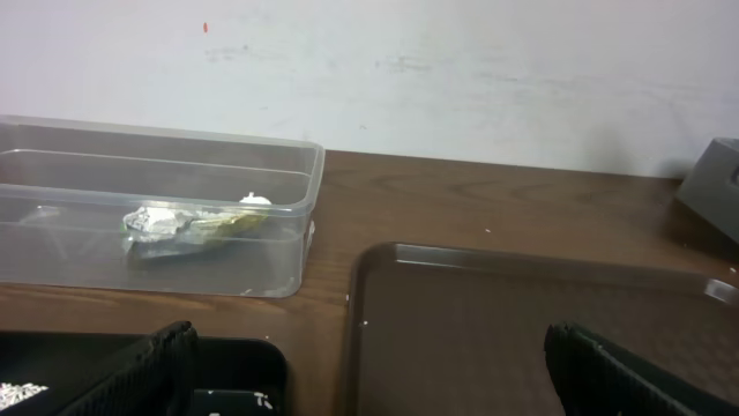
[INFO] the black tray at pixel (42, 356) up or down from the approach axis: Down
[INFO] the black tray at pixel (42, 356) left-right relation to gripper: Left
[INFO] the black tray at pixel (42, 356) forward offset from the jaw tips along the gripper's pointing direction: 0.10 m
